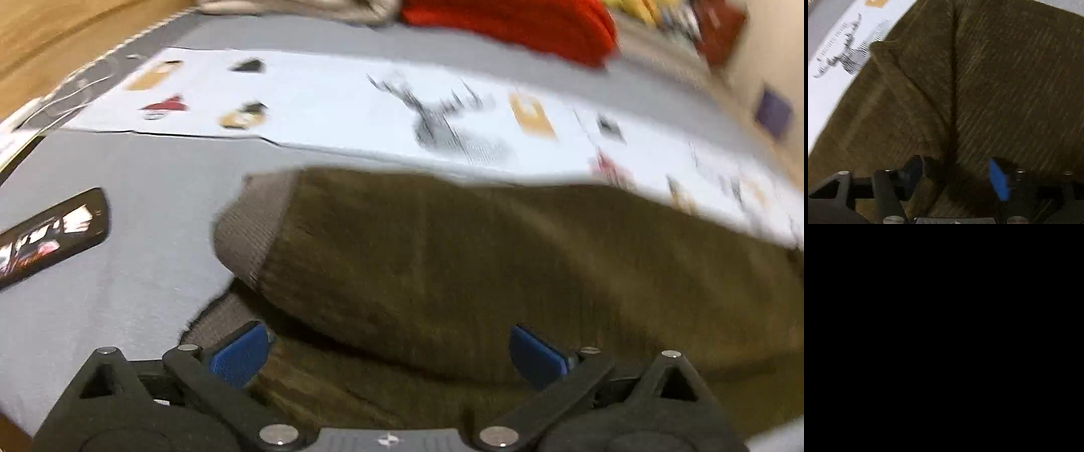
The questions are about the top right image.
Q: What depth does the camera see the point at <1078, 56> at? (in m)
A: Roughly 0.169 m.
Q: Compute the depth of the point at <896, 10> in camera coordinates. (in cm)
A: Roughly 36.6 cm.
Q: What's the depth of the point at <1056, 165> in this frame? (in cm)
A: Roughly 14.6 cm.
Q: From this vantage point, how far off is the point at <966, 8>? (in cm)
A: Roughly 24.9 cm.
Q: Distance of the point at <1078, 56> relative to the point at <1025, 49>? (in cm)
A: Roughly 5.6 cm.
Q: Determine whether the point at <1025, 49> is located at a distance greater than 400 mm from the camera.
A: No.
